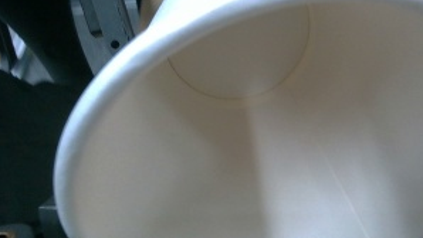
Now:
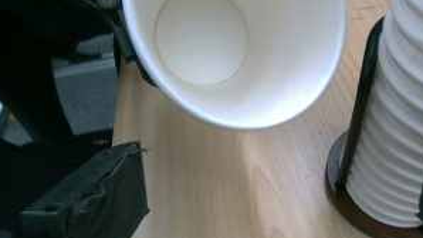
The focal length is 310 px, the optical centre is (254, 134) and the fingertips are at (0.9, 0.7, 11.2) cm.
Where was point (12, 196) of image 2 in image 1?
[15, 139]
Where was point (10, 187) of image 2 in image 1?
[16, 129]
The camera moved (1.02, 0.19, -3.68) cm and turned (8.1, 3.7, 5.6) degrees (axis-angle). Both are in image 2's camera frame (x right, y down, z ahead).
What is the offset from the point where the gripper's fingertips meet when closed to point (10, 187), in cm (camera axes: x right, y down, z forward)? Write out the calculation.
Match in image 1: (16, 129)
Lens distortion: small
With the camera's turn undone = (16, 129) rotated by (-8.1, -3.7, -5.6) degrees = (-18, 200)
Shift in x = -18 − 10 = -28 px
Pixels from centre = -18 − 254 = -272 px
Depth = (focal length × move right − pixels from centre × move ahead) ÷ shift = (310 × 1.02 − (-272) × (-3.68)) ÷ (-28) = (316.2 − 1000.96) ÷ (-28) = -684.76 ÷ (-28) = 24.5 cm
Right of the camera ≈ -19.6 cm
Down from the camera ≈ 4.3 cm
From the fingertips = (right, down, depth) − fingertips = (-19.6, 4.3, 24.5) − (0.9, 0.7, 11.2) = (-20.5, 3.6, 13.3) cm
Is that point where the fingertips would close? no
